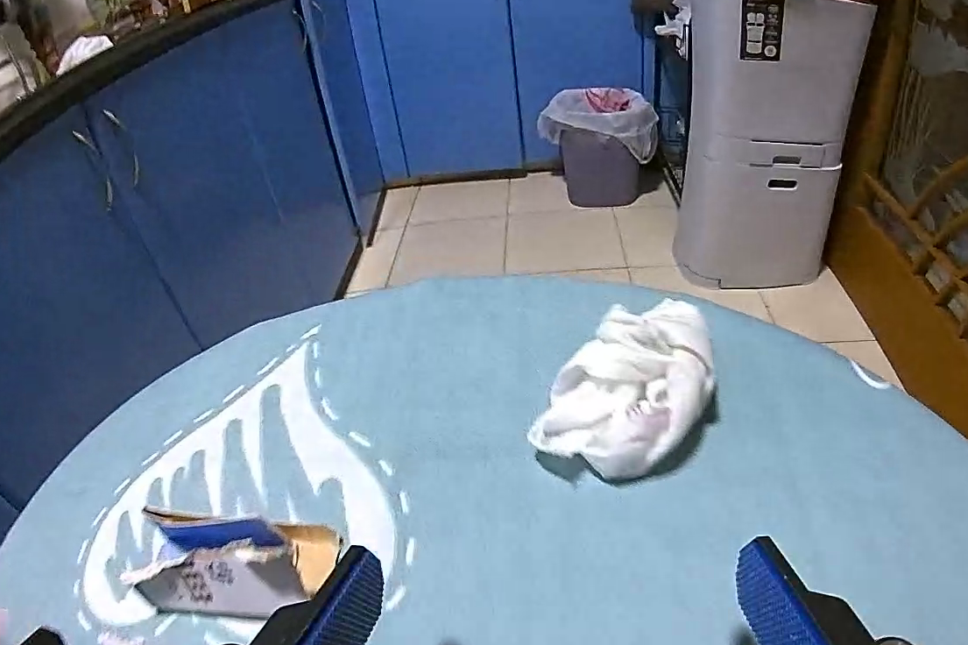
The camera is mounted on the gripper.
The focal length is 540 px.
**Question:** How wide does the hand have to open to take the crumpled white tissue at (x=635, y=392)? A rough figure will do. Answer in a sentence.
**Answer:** The estimated width of the crumpled white tissue at (x=635, y=392) is 5 centimeters.

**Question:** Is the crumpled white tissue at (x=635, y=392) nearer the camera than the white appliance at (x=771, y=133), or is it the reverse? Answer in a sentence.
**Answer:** Comparing the crumpled white tissue at (x=635, y=392) and the white appliance at (x=771, y=133), the smaller distance from the camera belongs to the crumpled white tissue.

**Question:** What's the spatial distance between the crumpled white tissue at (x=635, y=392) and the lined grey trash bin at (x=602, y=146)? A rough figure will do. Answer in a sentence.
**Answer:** The distance separating the crumpled white tissue at (x=635, y=392) and the lined grey trash bin at (x=602, y=146) is roughly 131 centimeters.

